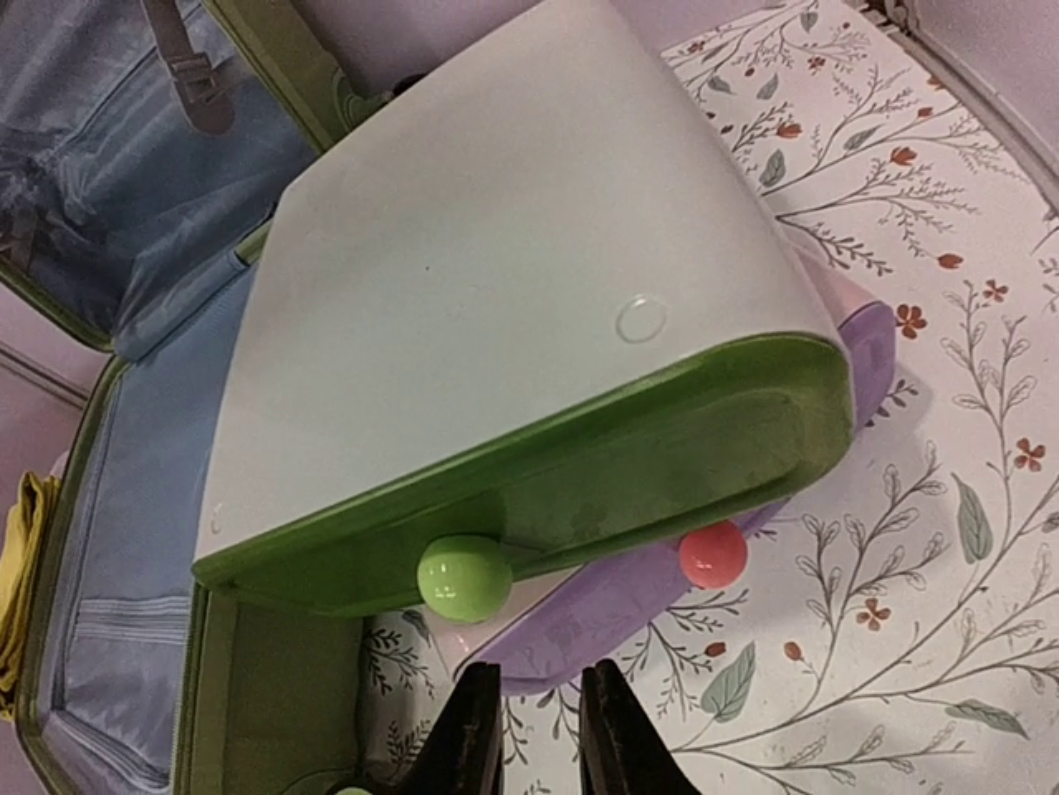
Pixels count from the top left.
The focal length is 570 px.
Does a tool sliding straight from the pink knob @ (713, 550) to the green knob @ (465, 575) move toward the image's right edge?
no
Suppose the pink knob @ (713, 550) was accidentally set down in the green knob @ (465, 575)'s spot. To return it, should it go right or left in this view?
right
